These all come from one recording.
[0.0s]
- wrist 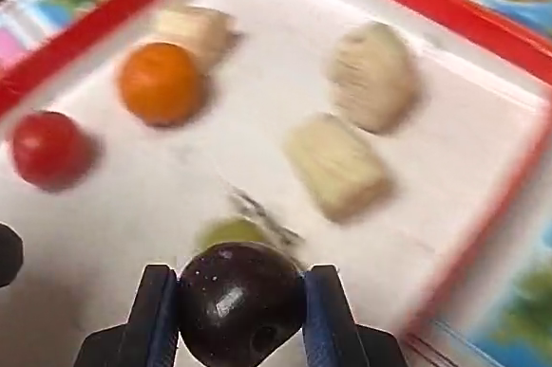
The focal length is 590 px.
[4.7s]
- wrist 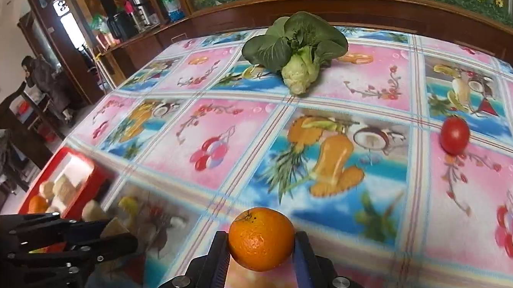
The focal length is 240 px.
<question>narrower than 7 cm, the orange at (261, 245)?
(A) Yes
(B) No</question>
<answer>A</answer>
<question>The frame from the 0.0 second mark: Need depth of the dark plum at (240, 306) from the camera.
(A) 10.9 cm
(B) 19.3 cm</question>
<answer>A</answer>
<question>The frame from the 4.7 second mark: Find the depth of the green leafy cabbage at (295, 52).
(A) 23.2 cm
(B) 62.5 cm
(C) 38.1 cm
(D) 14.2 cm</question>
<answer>A</answer>
